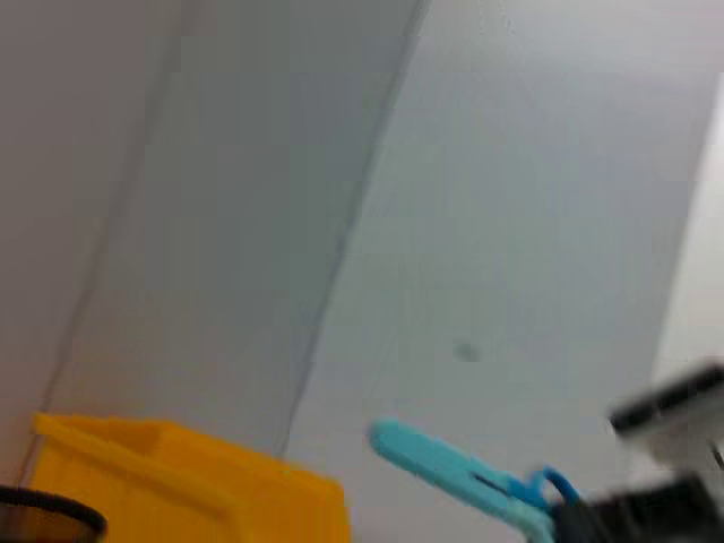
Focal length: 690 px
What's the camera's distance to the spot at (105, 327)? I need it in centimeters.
56.1 centimeters
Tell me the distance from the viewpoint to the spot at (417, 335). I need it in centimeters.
85.6 centimeters
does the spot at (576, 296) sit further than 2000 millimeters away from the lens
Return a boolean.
False
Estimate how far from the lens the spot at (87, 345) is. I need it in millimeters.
548 millimeters
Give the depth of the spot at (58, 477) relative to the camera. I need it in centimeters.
47.9 centimeters
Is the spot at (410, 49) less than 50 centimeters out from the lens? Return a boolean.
False
